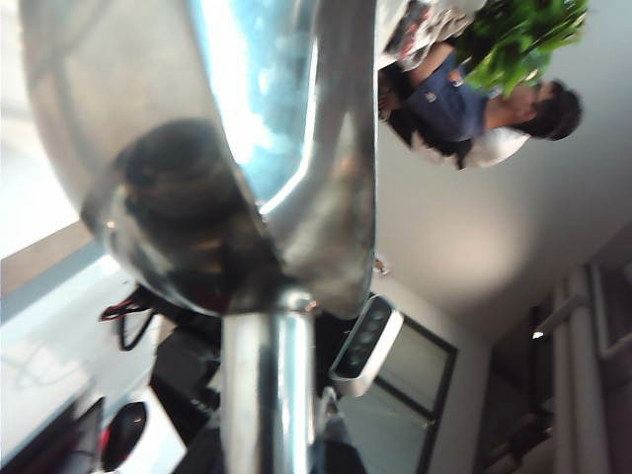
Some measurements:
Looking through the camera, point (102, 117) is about 7 cm away.
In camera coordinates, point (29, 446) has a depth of 48 cm.
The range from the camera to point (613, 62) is 295 cm.
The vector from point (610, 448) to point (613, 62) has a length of 246 cm.
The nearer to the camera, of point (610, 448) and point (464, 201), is point (610, 448).
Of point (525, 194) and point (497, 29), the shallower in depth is point (497, 29).
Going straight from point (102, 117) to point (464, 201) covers 422 cm.
